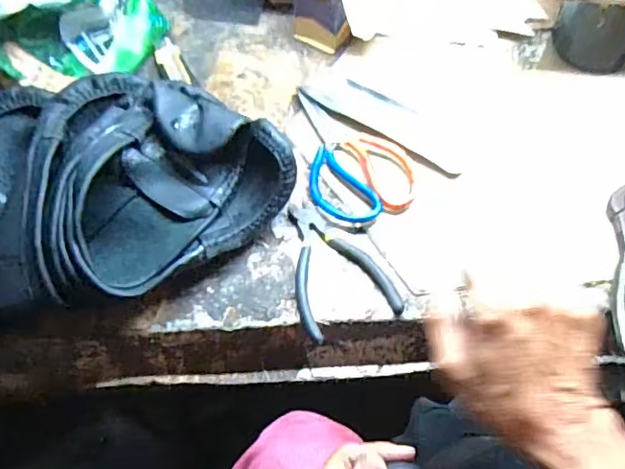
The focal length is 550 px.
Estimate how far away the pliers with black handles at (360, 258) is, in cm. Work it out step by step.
Endpoints: (289, 205), (402, 315)
Actual span ≈ 14.5 cm
Span in pixels = sqrt((402 - 289)^2 + (315 - 205)^2) = 158 px
Depth = focal length * actual span / span in pixels = 550 * 14.5 / 158 = 50.5 cm
